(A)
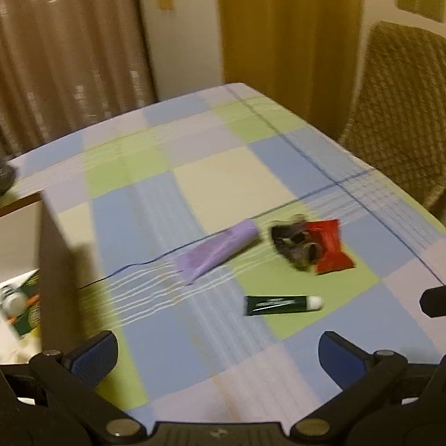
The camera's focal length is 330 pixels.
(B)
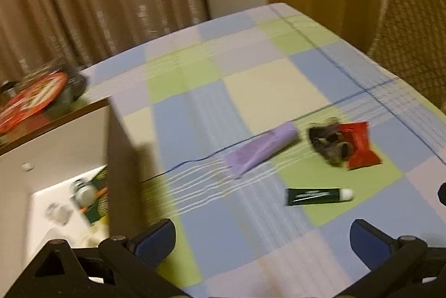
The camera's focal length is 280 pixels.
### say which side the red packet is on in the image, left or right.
Right

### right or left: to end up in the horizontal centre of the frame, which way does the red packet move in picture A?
Left

